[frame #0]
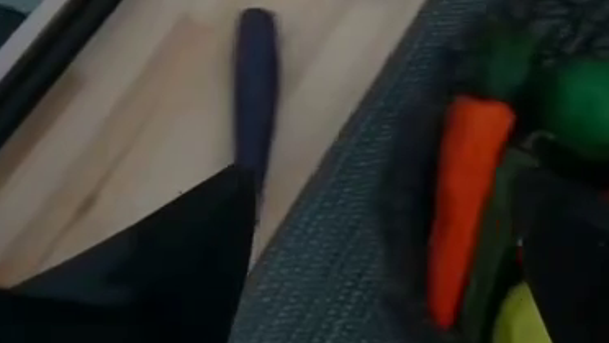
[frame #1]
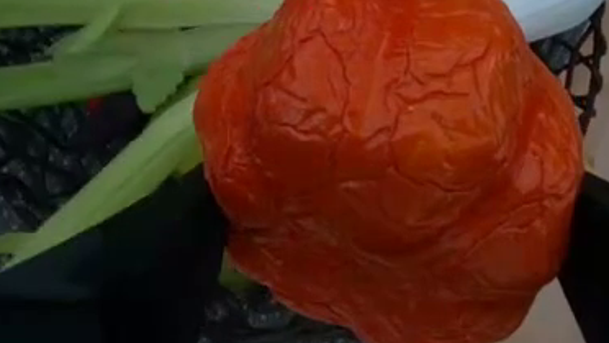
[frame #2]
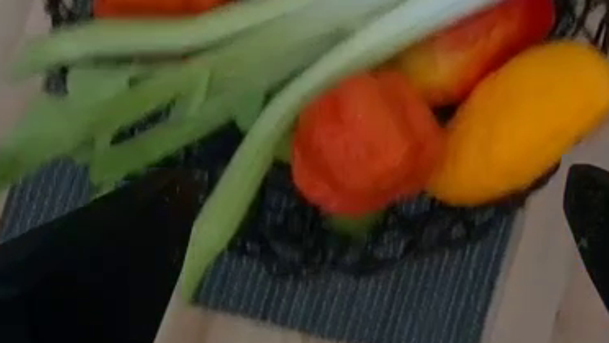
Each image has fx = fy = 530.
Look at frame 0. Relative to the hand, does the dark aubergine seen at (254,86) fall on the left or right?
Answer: left
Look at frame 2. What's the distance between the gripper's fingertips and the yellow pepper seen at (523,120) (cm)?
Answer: 17.3
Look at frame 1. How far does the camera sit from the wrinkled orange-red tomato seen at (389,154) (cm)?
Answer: 7.4
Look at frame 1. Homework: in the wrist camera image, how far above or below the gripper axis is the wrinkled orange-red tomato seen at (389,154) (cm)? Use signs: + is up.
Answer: 2.3
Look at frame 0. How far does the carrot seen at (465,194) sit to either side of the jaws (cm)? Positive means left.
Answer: -6.5
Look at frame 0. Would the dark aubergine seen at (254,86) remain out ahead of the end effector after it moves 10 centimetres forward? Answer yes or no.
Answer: yes
